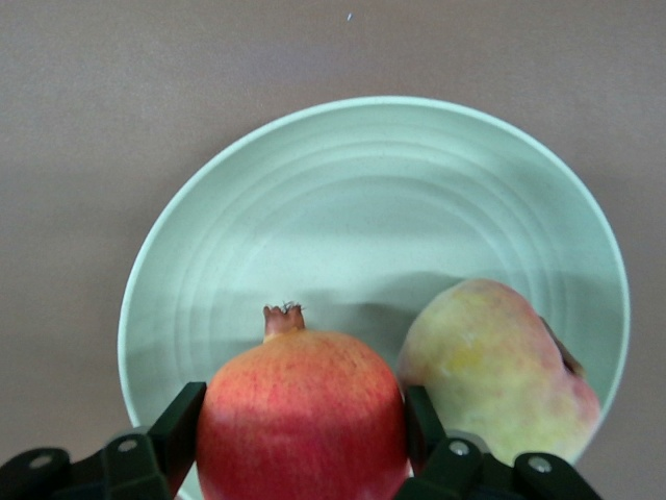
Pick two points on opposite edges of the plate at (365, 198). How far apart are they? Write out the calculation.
Physical size ≈ 20.3 cm
Opposite edges: (134, 264), (621, 256)
Size in the image = sqrt((621 - 134)^2 + (264 - 256)^2) = 487 px
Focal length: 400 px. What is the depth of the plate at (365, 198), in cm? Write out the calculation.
Distance from the camera = focal length * physical size / size in the image = 400 * 20.3 / 487 = 16.7 cm
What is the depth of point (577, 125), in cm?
18.5
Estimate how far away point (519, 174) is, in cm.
17.1
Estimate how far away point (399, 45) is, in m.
0.171
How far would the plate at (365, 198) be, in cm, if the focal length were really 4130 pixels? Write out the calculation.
Distance from the camera = focal length * physical size / size in the image = 4130 * 20.3 / 487 = 172.2 cm
